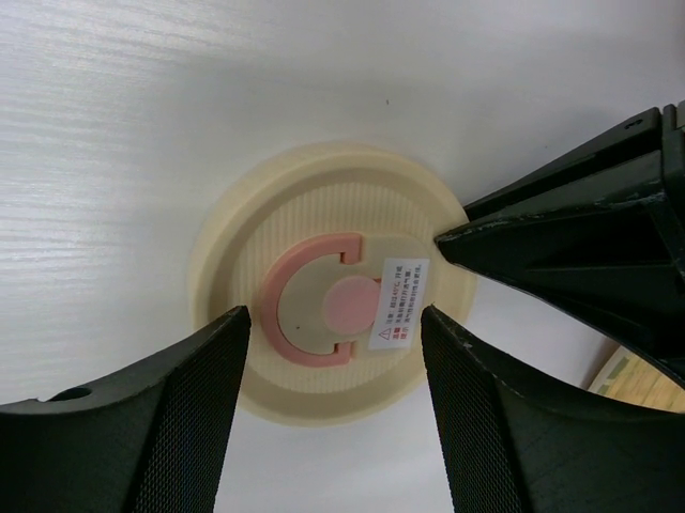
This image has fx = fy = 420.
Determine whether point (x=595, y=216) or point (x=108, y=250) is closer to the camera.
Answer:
Point (x=595, y=216)
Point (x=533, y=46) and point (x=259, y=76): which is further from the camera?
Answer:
Point (x=533, y=46)
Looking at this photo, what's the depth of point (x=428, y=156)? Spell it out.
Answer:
One hundred sixty-nine millimetres
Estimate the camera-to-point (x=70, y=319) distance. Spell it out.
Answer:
One hundred forty-six millimetres
